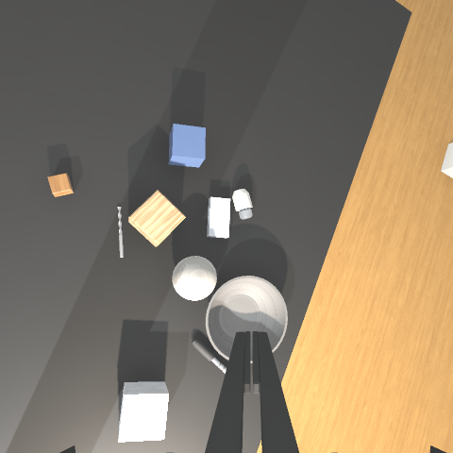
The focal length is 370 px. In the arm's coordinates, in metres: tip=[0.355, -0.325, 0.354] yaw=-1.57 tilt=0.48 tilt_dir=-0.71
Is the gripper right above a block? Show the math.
Block: pixel (218, 217)
Spot straight below the gripper: (168, 293)
Offset right in the picture ≈ 0.064 m
Offset up in the picture ≈ 0.103 m
Picture right, in the arm's axes = (cos(yaw), sin(yaw)) = (cos(-1.57), sin(-1.57)) = (0.001, -1.000)
Picture up, in the arm's axes = (-sin(yaw), cos(yaw)) = (1.000, 0.001)
Move = offset right × picture right + offset up × picture up = 0.064 × (0.001, -1.000) + 0.103 × (1.000, 0.001) = (0.103, -0.064) m
Goal = tip + move = (0.355, -0.325) + (0.103, -0.064) = (0.458, -0.389) m
Length of the move = √(0.103² + (-0.064)²) = 0.121 m
Lined up (within 0.02 m)? 0.121 ≥ 0.02, so no
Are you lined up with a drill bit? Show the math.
Drill bit: pixel (120, 233)
Spot straight below the gripper: (168, 293)
Offset right in the picture ≈ -0.063 m
Offset up in the picture ≈ 0.078 m
Picture right, in the arm's axes = (cos(yaw), sin(yaw)) = (cos(-1.57), sin(-1.57)) = (0.001, -1.000)
Picture up, in the arm's axes = (-sin(yaw), cos(yaw)) = (1.000, 0.001)
Move = offset right × picture right + offset up × picture up = -0.063 × (0.001, -1.000) + 0.078 × (1.000, 0.001) = (0.078, 0.063) m
Goal = tip + move = (0.355, -0.325) + (0.078, 0.063) = (0.433, -0.262) m
Length of the move = √(0.078² + 0.063²) = 0.100 m
Lined up (within 0.02 m)? 0.100 ≥ 0.02, so no
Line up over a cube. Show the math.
Cube: pixel (156, 218)
Spot straight below the gripper: (168, 293)
Offset right in the picture ≈ -0.022 m
Offset up in the picture ≈ 0.093 m
Picture right, in the arm's axes = (cos(yaw), sin(yaw)) = (cos(-1.57), sin(-1.57)) = (0.001, -1.000)
Picture up, in the arm's axes = (-sin(yaw), cos(yaw)) = (1.000, 0.001)
Move = offset right × picture right + offset up × picture up = -0.022 × (0.001, -1.000) + 0.093 × (1.000, 0.001) = (0.093, 0.022) m
Goal = tip + move = (0.355, -0.325) + (0.093, 0.022) = (0.448, -0.303) m
Length of the move = √(0.093² + 0.022²) = 0.096 m
Lined up before the move (within 0.02 m)? 0.096 ≥ 0.02, so no
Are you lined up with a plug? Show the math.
Plug: pixel (208, 354)
Spot straight below the gripper: (168, 293)
Offset right in the picture ≈ 0.052 m
Offset up in the picture ≈ -0.078 m
Picture right, in the arm's axes = (cos(yaw), sin(yaw)) = (cos(-1.57), sin(-1.57)) = (0.001, -1.000)
Picture up, in the arm's axes = (-sin(yaw), cos(yaw)) = (1.000, 0.001)
Move = offset right × picture right + offset up × picture up = 0.052 × (0.001, -1.000) + (-0.078) × (1.000, 0.001) = (-0.078, -0.052) m
Goal = tip + move = (0.355, -0.325) + (-0.078, -0.052) = (0.277, -0.377) m
Length of the move = √((-0.078)² + (-0.052)²) = 0.094 m
Lined up (within 0.02 m)? 0.094 ≥ 0.02, so no
